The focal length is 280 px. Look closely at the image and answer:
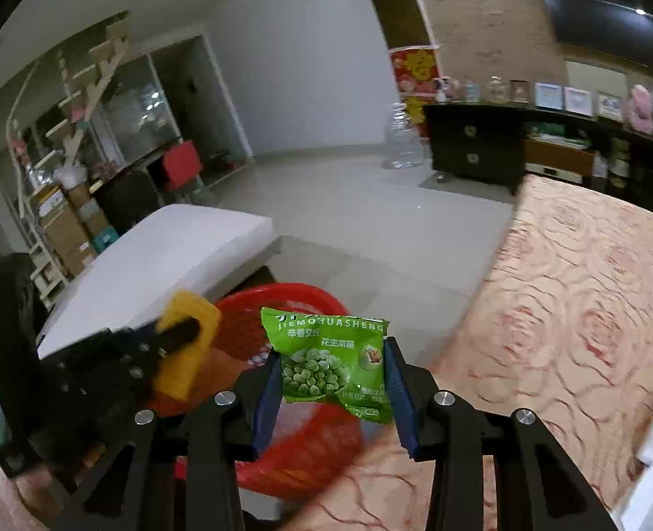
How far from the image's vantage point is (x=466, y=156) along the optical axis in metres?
1.178

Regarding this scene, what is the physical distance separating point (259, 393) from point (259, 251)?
1.576 feet

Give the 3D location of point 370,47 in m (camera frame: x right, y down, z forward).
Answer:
(0.294, -1.542, 1.511)

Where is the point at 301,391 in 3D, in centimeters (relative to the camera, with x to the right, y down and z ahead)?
(-1.1, 5.1, 10.6)

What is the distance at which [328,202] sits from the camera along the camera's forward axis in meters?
1.617

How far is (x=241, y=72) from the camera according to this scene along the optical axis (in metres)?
2.560

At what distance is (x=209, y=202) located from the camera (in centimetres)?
253.9

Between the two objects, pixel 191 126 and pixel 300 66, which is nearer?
pixel 300 66

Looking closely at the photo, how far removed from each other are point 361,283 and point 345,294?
68mm

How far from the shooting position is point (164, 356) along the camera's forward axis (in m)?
0.150

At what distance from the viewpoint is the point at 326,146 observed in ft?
8.182

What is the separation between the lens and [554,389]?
0.515 feet

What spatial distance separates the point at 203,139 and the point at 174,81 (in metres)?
1.220

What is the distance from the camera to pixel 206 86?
3.113 metres

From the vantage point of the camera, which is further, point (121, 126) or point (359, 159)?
point (121, 126)

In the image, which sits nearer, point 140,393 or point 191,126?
point 140,393

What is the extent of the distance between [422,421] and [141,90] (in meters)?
3.860
